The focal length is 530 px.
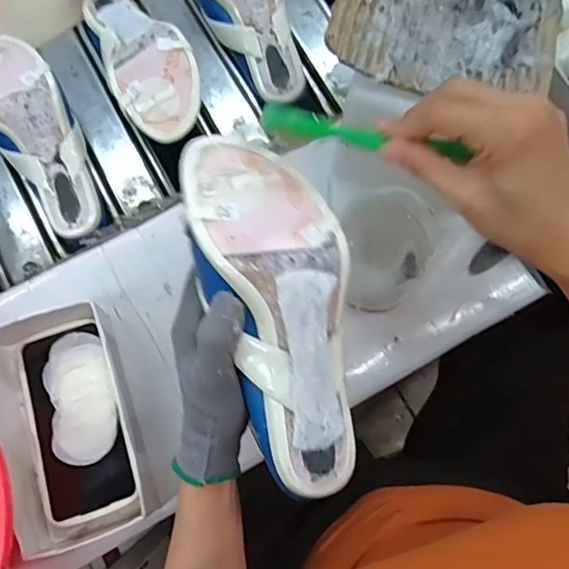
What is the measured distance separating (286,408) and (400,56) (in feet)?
0.84

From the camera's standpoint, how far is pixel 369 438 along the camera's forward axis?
123.9cm

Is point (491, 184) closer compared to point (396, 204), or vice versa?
point (491, 184)

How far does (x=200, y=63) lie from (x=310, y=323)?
1.396 ft

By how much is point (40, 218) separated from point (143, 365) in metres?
0.21

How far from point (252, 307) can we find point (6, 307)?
303 mm

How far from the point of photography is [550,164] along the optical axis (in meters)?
0.28

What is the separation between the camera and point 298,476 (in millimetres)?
306

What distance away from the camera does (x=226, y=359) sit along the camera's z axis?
0.32 meters

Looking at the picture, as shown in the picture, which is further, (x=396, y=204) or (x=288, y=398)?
(x=396, y=204)

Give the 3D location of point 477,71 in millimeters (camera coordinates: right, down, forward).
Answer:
(134, -146, 375)

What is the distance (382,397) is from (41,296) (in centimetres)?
92.9

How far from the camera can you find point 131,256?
51.6cm

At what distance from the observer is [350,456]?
1.050 feet

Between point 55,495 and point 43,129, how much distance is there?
350mm

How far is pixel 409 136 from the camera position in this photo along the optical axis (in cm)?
31.2

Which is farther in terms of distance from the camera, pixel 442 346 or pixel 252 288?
pixel 442 346

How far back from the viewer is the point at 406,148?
31.7 cm

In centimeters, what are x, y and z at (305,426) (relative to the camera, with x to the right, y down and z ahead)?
(1.2, 8.6, 31.0)

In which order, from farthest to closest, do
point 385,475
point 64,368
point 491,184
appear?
1. point 385,475
2. point 64,368
3. point 491,184

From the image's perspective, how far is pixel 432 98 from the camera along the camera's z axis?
0.30 meters

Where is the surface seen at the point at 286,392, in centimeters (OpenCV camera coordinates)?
(0.1, 6.6, 31.3)

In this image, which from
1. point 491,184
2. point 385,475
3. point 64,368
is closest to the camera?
point 491,184
